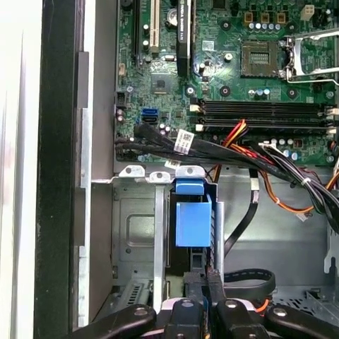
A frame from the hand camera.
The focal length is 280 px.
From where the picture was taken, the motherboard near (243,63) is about 12.1 in away.
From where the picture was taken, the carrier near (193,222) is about 6.5 in away.
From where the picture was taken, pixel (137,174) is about 6.5 in away.
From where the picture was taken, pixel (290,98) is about 12.0 in away.
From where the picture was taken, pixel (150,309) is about 4.1 in away.
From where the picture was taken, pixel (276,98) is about 12.0 in away.
